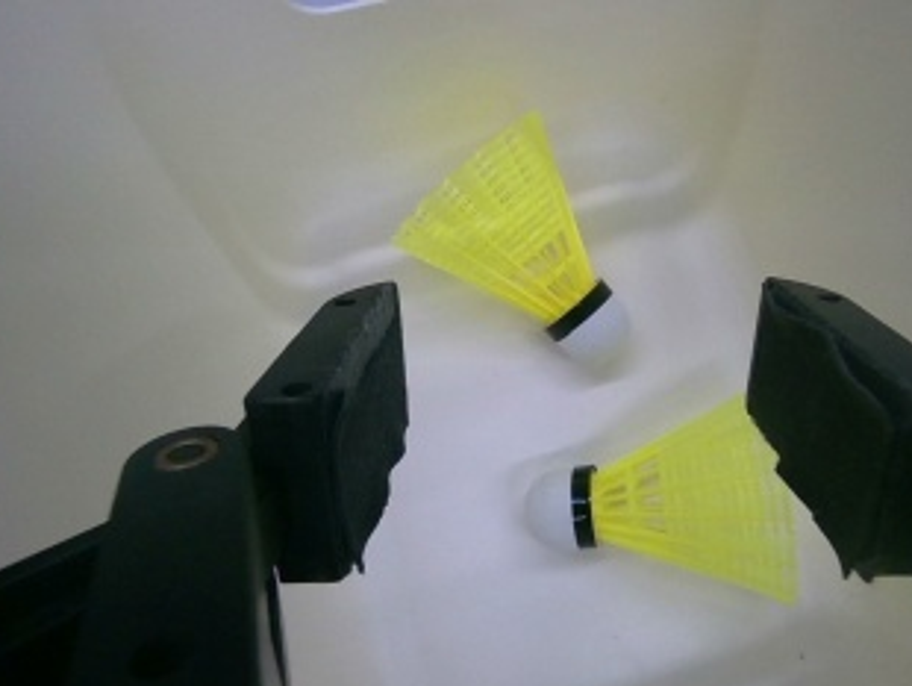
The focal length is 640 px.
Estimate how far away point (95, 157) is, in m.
0.146
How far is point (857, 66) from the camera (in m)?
0.153
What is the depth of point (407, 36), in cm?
18.0
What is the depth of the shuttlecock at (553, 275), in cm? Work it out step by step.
True size ~ 7.9 cm
Edges: (460, 171), (618, 349)
Size in the image = sqrt((618 - 460)**2 + (349 - 171)**2) = 238 px
Depth = focal length * true size / size in the image = 640 * 7.9 / 238 = 21.2 cm
